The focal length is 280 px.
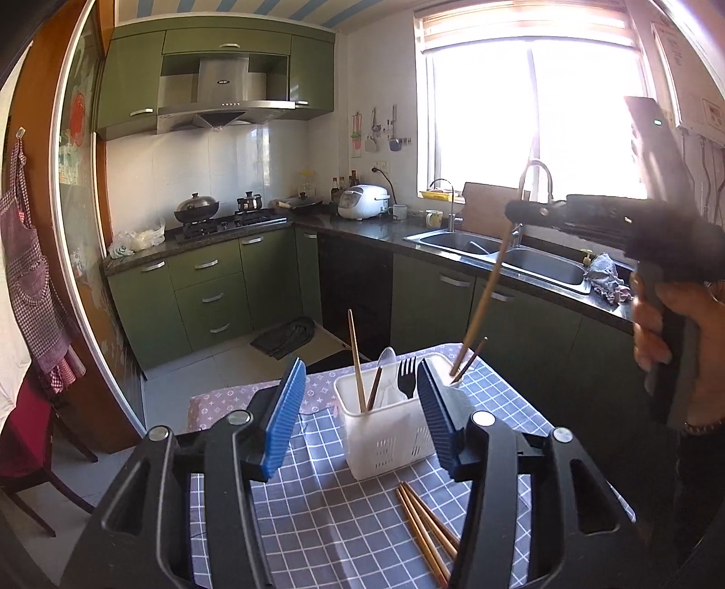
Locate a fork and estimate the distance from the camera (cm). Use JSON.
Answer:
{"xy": [407, 374], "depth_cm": 33.4}

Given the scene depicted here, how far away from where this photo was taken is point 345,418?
262 mm

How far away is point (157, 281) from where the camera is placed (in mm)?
1276

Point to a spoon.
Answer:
(384, 360)

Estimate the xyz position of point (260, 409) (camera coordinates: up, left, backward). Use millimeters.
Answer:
(-38, 34, -86)

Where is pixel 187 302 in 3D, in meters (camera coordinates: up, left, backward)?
(-0.033, 1.035, -1.449)

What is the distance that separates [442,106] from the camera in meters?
1.385

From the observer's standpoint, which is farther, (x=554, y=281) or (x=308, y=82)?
(x=308, y=82)

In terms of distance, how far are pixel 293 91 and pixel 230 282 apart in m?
1.402

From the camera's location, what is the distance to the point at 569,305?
65.5 cm

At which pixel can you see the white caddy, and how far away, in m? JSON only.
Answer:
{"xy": [385, 431], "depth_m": 0.280}

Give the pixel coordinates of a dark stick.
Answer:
(471, 358)

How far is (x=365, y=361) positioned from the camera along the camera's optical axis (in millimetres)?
1618

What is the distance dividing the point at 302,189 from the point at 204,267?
110.0 centimetres

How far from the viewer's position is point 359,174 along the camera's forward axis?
1.923m

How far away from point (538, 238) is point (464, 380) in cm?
102.6

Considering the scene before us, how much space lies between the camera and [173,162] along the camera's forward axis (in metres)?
1.491

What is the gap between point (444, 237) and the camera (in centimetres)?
130.4

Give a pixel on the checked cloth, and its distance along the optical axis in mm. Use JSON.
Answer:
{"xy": [317, 508], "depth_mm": 282}

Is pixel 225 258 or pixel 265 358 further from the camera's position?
pixel 265 358

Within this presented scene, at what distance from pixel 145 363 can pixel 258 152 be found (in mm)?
1767

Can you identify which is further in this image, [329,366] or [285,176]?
[285,176]
